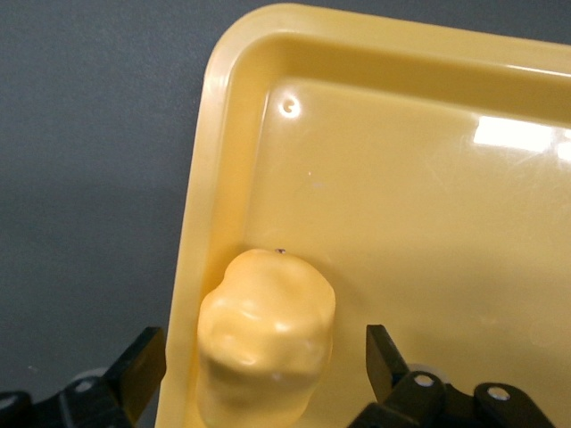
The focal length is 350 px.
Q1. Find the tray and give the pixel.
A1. (401,223)

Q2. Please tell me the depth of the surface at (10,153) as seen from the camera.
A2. about 206 mm

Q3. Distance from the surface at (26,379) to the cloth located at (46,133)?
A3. not found

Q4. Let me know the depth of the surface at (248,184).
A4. about 188 mm

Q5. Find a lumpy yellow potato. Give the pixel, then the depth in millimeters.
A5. (266,335), 149 mm

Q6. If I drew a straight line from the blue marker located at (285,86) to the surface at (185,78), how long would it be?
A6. not visible

